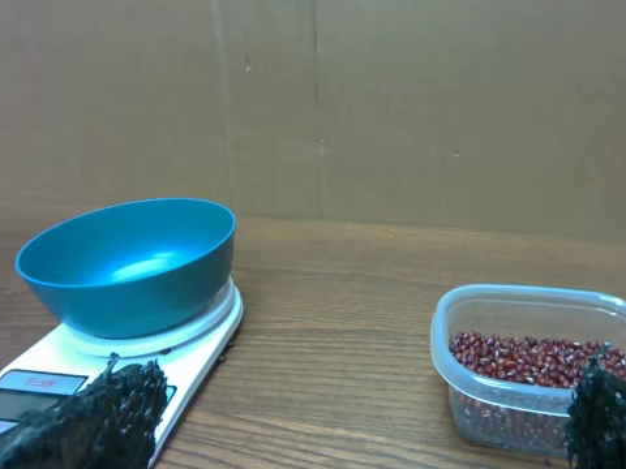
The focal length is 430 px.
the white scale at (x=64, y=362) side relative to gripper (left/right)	left
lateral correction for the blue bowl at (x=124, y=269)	left
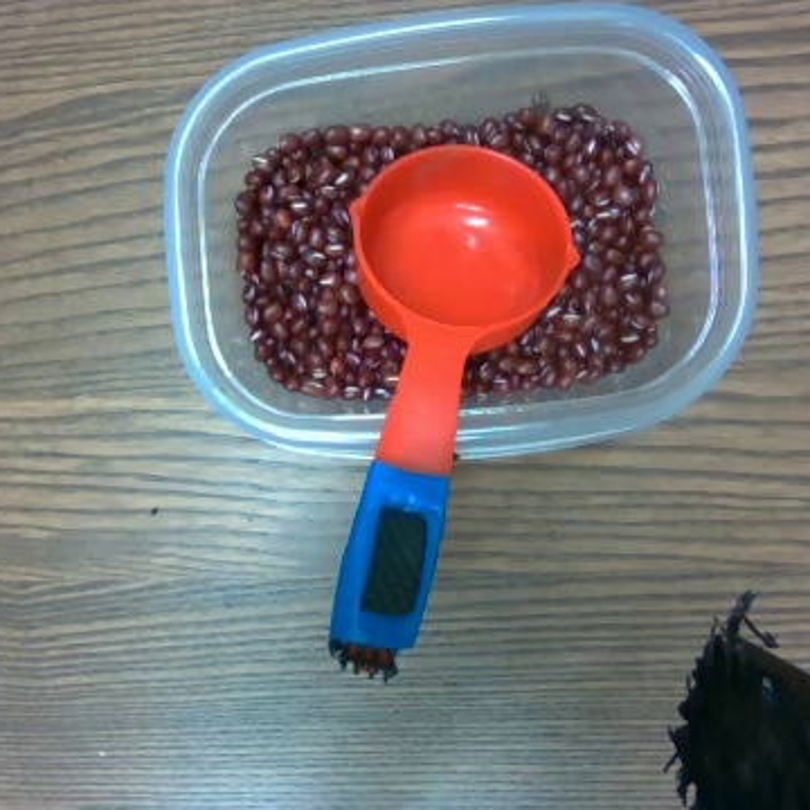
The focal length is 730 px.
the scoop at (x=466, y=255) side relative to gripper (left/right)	right
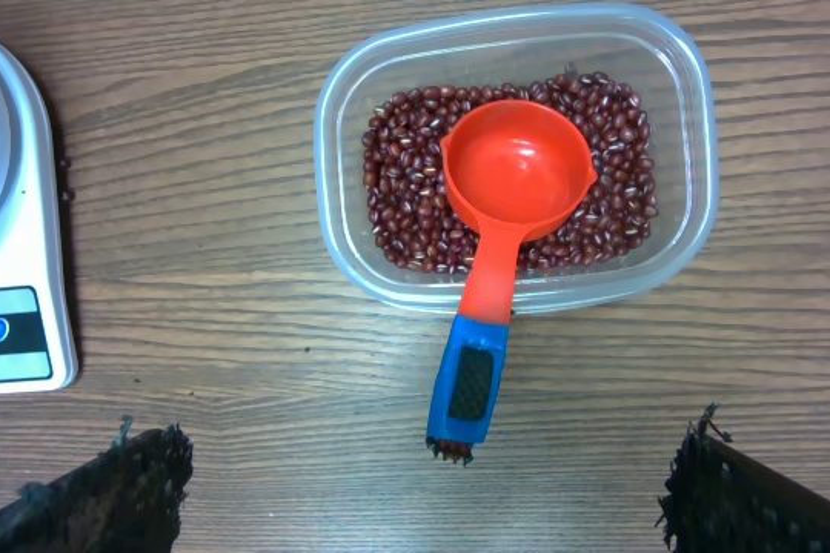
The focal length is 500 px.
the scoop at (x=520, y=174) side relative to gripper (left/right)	right
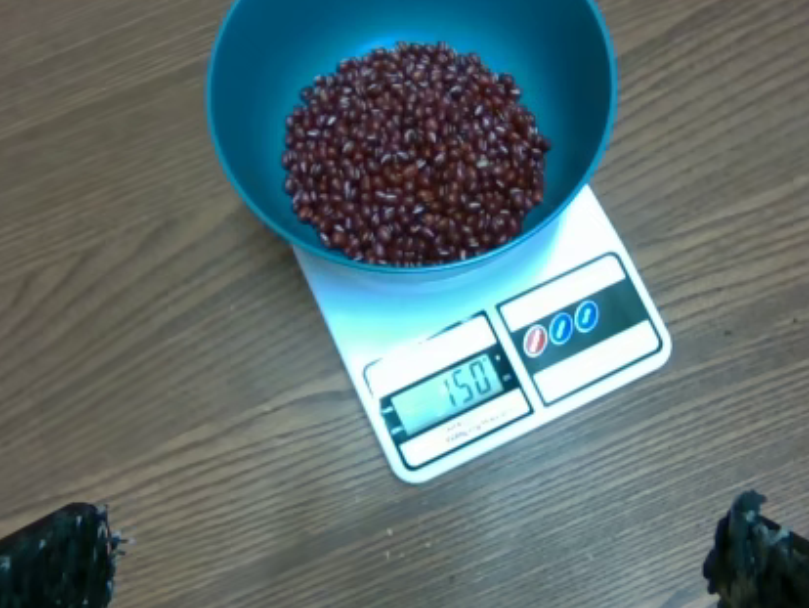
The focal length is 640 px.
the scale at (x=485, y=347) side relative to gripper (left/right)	right
